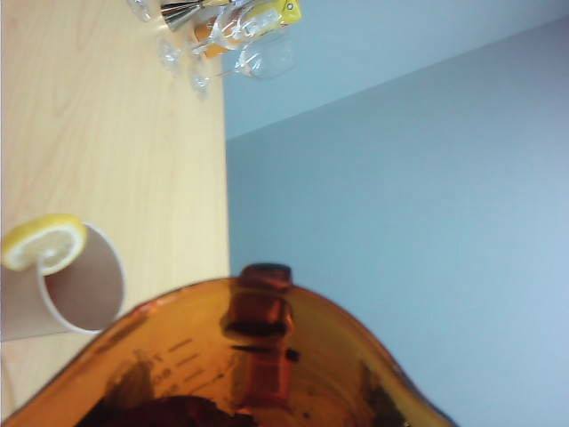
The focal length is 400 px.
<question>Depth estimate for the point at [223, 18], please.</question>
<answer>about 705 millimeters</answer>
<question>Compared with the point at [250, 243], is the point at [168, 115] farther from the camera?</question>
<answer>no</answer>
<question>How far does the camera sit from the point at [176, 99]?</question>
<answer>about 709 millimeters</answer>
